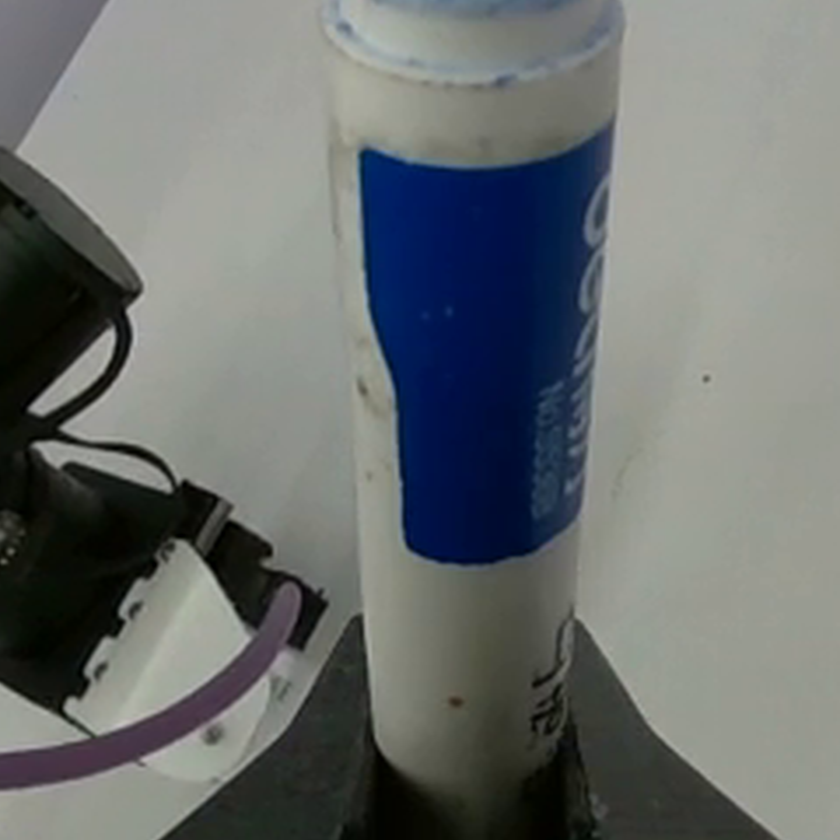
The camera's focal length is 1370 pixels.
Ignore everything else; how wide is the blue label?

1.1 centimetres.

